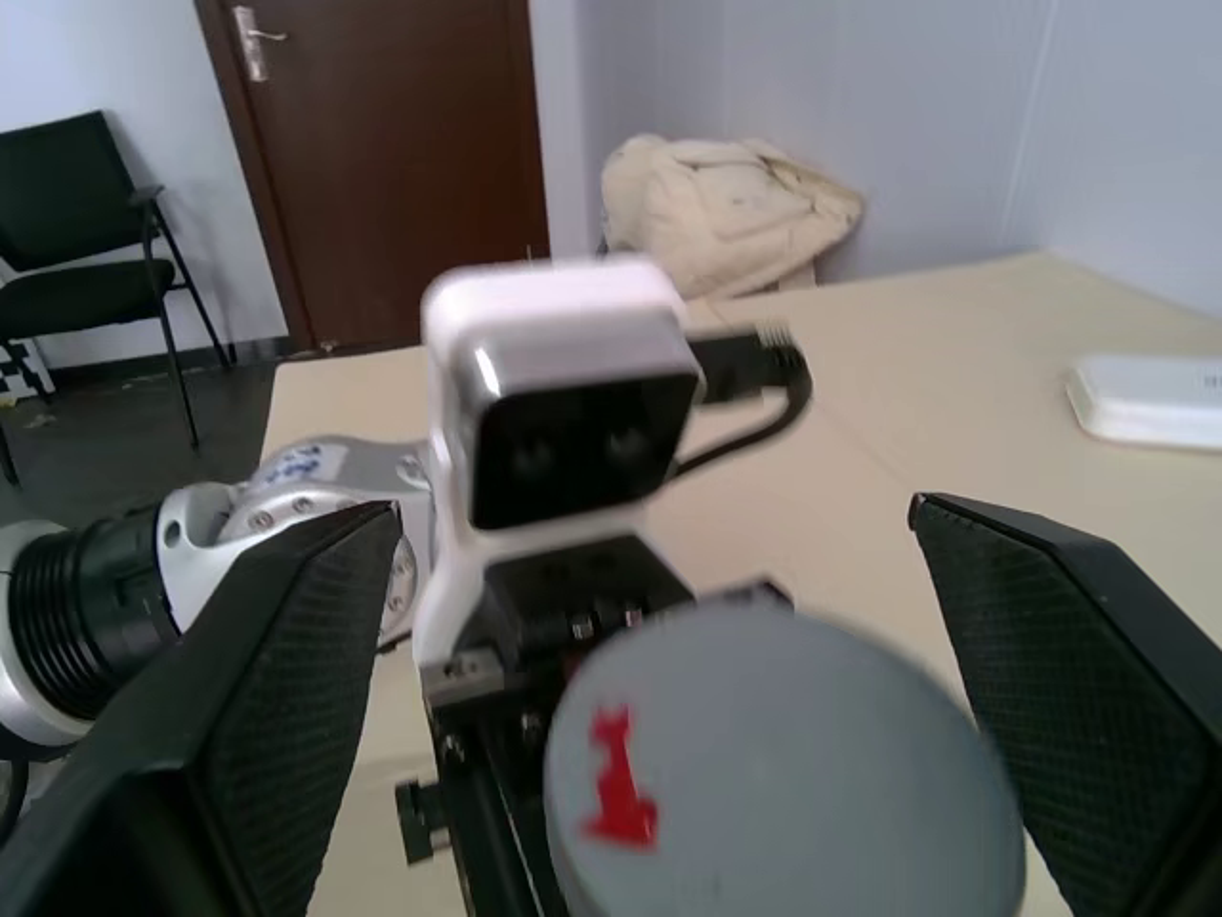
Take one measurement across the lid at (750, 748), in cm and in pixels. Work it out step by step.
Physical size: about 4.5 cm
Endpoints: (547, 748), (991, 748)
Size in pixels = 991 - 547 = 444 px
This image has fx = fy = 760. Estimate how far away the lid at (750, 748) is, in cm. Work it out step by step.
Distance from the camera = focal length * physical size / size in pixels = 760 * 4.5 / 444 = 7.7 cm
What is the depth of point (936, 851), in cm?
6.6
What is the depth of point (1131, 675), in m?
0.062
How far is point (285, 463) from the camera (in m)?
0.215
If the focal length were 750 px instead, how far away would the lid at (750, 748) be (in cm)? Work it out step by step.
Distance from the camera = focal length * physical size / size in pixels = 750 * 4.5 / 444 = 7.6 cm
